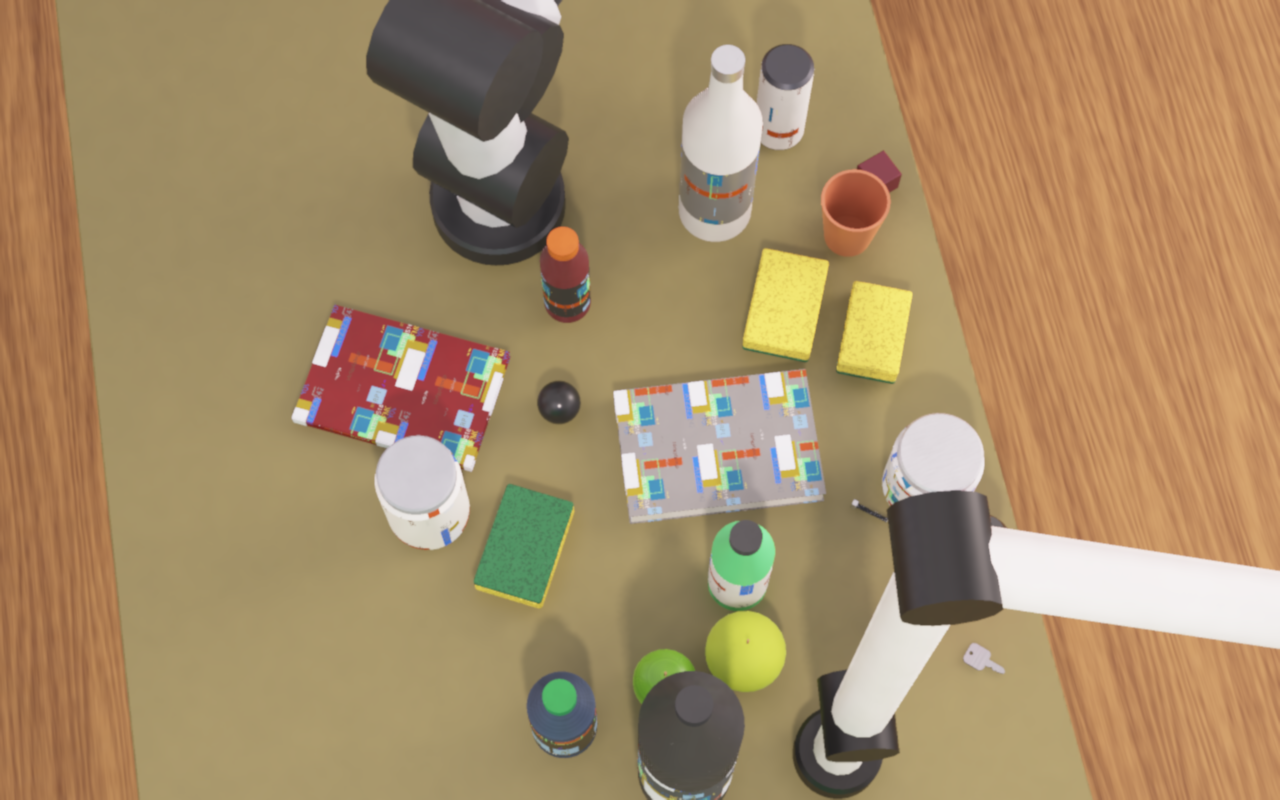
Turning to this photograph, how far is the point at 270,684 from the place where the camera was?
1.817 meters

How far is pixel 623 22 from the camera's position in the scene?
2075mm

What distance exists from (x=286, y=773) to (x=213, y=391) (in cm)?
39.6

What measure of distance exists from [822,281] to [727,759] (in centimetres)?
57.4

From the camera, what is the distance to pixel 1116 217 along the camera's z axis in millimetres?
2933

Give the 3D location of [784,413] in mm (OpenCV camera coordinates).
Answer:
(143, 13, 1890)

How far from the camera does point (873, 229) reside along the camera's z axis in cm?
190.5

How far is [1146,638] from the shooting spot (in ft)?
8.860

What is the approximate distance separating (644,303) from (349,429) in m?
0.326

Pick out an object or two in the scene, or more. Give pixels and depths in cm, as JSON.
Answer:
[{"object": "book", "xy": [718, 446], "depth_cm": 187.8}]

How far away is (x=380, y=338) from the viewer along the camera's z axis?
1.929 metres

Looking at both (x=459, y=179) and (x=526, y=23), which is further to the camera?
(x=459, y=179)

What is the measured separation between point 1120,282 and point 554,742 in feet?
4.941

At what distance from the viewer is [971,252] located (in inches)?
114.63

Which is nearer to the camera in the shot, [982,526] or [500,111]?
[982,526]

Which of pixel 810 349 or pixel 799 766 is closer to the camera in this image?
pixel 799 766

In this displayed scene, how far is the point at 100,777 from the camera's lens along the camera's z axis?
2.627m

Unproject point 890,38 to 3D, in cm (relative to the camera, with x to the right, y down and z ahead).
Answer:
(40.0, -57.7, 304.4)
